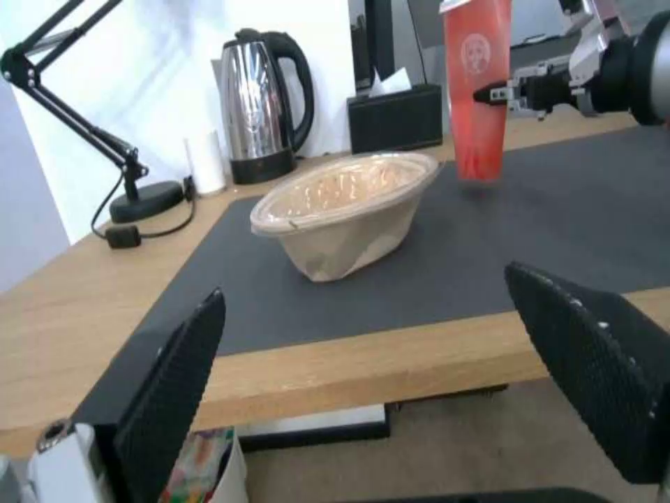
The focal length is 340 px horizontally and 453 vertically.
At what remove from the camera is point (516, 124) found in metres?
0.809

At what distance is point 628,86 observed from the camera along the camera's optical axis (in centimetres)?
29.3

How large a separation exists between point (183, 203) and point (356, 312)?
0.548 metres

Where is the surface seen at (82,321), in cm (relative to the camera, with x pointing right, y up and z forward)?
(-28.2, -5.6, 37.3)

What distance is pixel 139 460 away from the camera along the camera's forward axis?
6.6cm

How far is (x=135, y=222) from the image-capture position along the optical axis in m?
0.667

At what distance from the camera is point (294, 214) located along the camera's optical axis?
0.378m

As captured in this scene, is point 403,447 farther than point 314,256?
Yes

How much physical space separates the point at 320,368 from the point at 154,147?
833mm

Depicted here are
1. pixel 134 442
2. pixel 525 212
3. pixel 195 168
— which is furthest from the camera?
pixel 195 168

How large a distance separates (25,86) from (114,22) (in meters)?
0.256

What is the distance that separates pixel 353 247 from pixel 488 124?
230 millimetres

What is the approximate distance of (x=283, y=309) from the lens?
1.062 feet

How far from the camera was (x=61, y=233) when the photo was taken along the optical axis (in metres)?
0.953

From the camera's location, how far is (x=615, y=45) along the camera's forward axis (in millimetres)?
305

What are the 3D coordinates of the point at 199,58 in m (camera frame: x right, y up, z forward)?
(-0.330, 0.356, 0.814)

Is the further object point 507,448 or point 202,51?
point 507,448

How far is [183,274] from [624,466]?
0.434m

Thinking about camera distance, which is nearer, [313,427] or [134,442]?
[134,442]

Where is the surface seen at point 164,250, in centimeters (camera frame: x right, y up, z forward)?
(-25.9, 0.5, 50.9)

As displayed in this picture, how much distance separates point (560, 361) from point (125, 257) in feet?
1.876

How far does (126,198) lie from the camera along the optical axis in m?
0.716

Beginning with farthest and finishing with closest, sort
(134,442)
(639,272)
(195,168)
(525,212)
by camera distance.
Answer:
(195,168), (525,212), (639,272), (134,442)
